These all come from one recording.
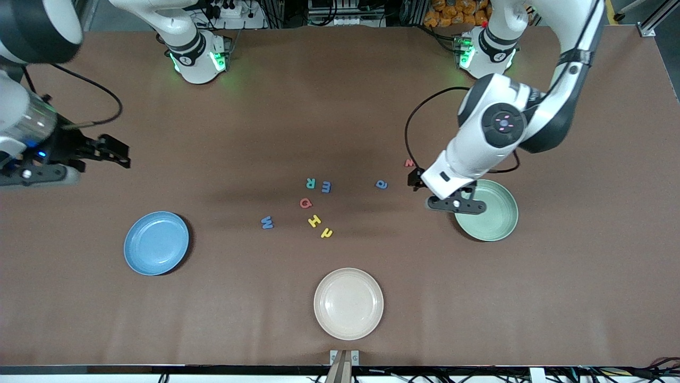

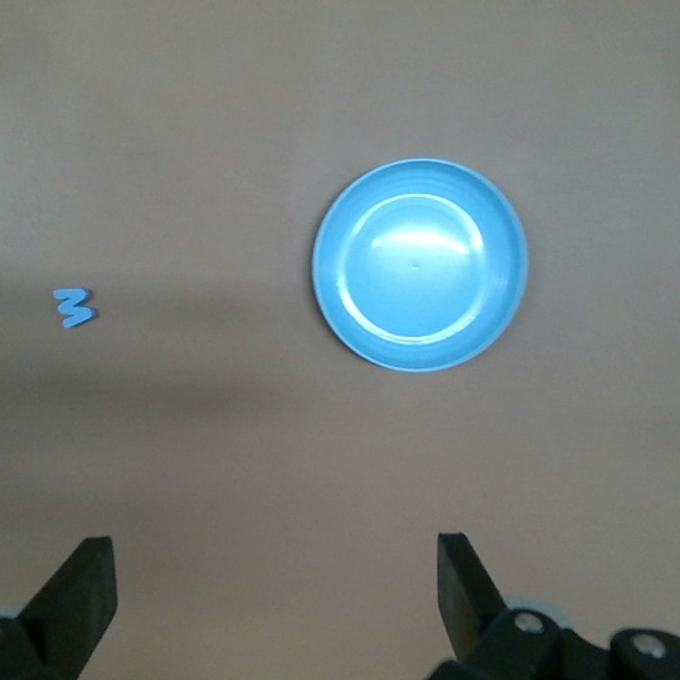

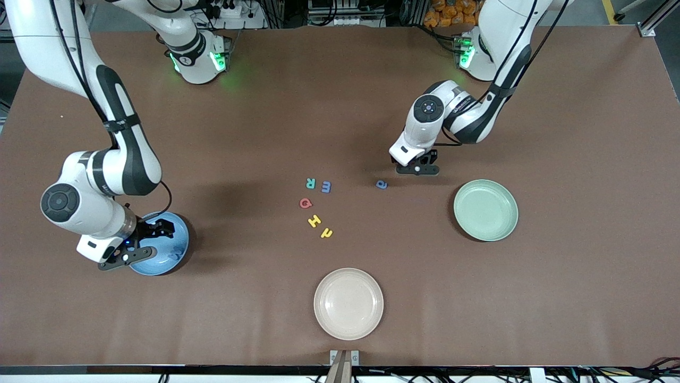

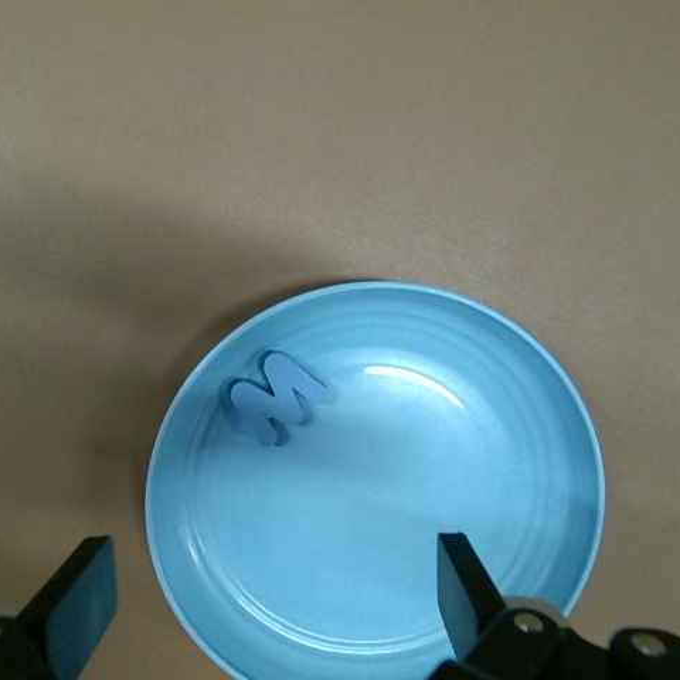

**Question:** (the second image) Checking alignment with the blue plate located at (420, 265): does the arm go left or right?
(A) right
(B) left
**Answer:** A

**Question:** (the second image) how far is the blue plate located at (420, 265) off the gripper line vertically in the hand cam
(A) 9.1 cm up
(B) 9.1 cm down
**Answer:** A

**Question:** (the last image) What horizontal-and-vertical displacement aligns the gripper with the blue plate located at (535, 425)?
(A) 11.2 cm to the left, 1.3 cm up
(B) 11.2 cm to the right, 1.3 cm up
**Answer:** B

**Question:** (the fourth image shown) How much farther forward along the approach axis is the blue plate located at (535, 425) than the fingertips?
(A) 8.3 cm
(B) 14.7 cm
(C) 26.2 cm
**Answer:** A

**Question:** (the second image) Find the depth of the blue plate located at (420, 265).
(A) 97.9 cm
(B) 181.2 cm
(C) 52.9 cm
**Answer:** C

